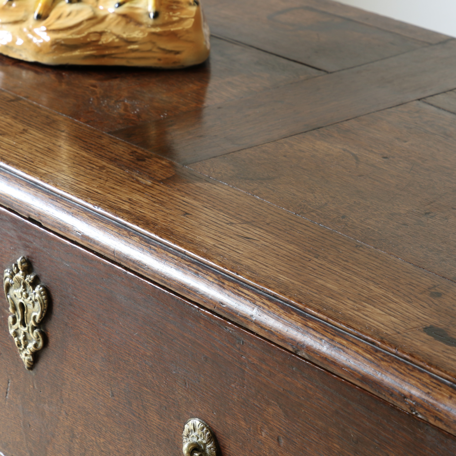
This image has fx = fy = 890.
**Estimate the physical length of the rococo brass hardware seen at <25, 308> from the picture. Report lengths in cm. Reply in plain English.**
Roughly 7.6 centimeters.

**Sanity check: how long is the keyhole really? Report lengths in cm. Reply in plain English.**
Approximately 1.9 centimeters.

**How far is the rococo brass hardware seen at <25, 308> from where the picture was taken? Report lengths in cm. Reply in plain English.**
Maybe 60.5 centimeters.

